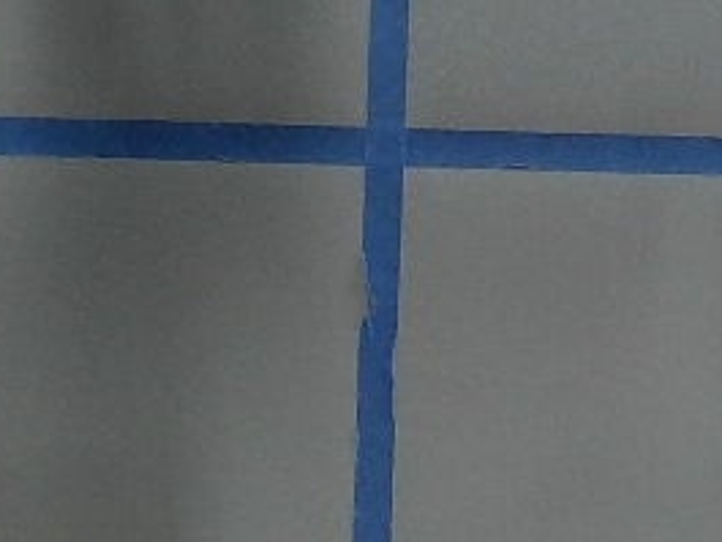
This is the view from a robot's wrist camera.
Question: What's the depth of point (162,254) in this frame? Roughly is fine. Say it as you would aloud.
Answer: thirty-two centimetres

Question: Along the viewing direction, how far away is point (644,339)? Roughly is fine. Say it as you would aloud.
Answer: thirty-two centimetres

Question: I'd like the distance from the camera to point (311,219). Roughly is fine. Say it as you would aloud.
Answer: thirty-two centimetres

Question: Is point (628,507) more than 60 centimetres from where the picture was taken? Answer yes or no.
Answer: no

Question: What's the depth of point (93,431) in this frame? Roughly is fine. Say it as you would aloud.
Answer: thirty-two centimetres

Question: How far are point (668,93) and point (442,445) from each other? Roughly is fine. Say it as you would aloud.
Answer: eleven centimetres

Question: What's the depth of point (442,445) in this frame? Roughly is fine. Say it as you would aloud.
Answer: thirty-two centimetres

